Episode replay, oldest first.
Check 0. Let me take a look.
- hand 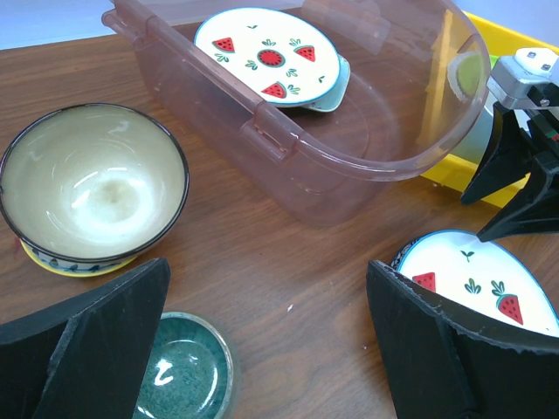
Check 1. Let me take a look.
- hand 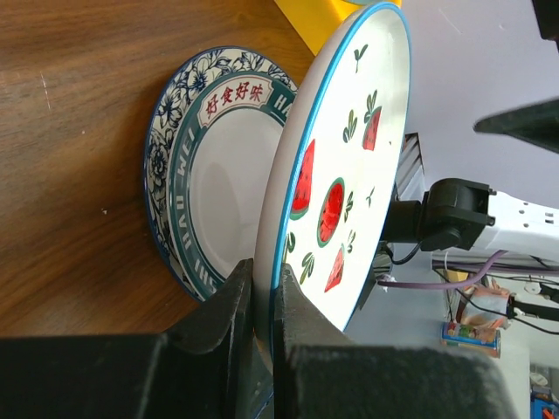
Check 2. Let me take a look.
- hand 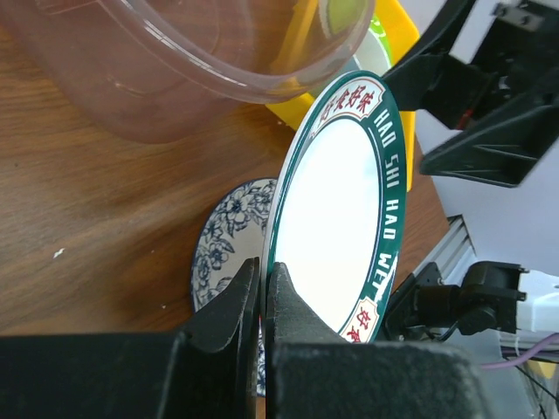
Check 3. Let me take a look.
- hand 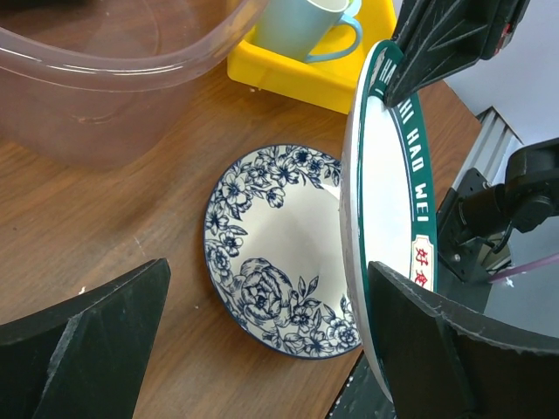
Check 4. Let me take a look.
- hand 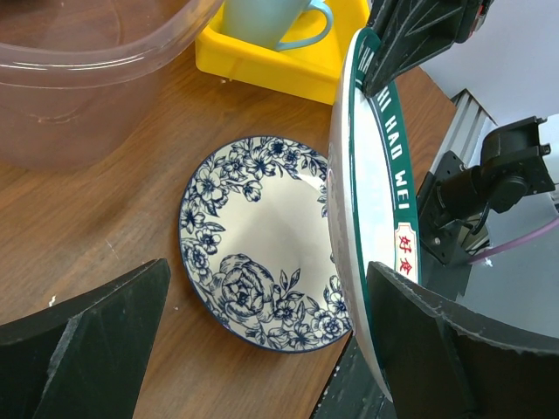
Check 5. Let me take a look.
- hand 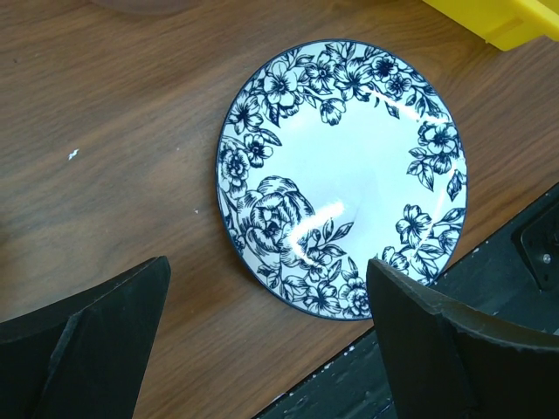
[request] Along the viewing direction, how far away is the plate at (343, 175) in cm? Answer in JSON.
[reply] {"result_cm": 28}
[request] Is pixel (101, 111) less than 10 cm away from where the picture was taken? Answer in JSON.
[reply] {"result": false}
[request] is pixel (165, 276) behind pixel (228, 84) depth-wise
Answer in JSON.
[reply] {"result": false}
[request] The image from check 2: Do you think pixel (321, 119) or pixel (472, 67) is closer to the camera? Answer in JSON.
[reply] {"result": "pixel (321, 119)"}
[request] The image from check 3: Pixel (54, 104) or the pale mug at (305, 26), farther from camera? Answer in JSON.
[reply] {"result": "pale mug at (305, 26)"}
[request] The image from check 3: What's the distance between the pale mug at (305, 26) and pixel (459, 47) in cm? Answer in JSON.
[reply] {"result_cm": 19}
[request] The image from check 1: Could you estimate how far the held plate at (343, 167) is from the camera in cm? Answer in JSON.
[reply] {"result_cm": 20}
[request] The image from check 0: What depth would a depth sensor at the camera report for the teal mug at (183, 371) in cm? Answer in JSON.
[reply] {"result_cm": 30}
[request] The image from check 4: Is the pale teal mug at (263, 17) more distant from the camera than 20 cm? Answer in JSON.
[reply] {"result": true}
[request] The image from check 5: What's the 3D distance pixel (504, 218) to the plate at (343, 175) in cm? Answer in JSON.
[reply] {"result_cm": 19}
